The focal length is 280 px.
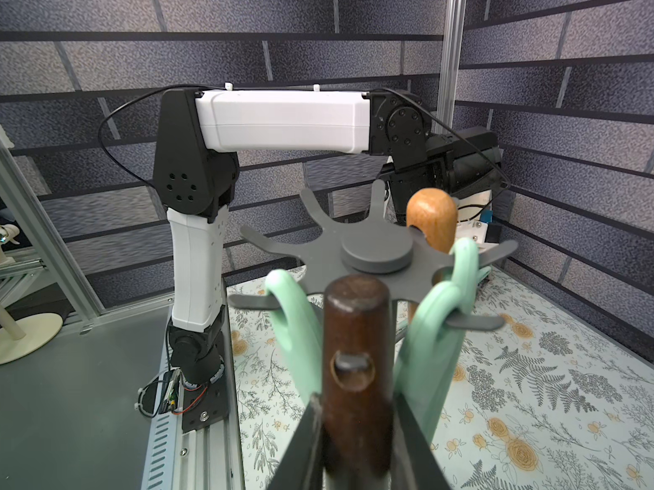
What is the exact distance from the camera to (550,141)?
0.586 metres

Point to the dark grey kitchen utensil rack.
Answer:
[375, 252]

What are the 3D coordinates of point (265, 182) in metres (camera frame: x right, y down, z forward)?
(-0.158, -0.151, 0.757)

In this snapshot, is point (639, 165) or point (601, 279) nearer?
point (639, 165)

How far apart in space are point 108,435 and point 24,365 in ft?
0.992

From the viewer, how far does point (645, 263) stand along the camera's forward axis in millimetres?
473

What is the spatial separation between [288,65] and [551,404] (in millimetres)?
815

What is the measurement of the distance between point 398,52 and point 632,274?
0.708 metres

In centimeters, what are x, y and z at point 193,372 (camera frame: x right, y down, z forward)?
(-22.5, 20.4, 50.3)

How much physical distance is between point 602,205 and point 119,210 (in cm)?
102.1

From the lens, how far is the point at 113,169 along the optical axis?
63.0 centimetres

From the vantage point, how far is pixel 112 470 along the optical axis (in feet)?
1.442

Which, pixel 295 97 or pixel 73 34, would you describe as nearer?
pixel 295 97

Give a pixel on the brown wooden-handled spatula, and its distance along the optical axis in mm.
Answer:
(356, 327), 71 mm

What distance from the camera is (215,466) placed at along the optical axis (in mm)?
426

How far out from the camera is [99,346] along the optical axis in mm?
649

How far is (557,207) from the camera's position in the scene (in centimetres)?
60.1

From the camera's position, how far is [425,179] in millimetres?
321

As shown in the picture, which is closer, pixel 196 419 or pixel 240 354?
pixel 196 419
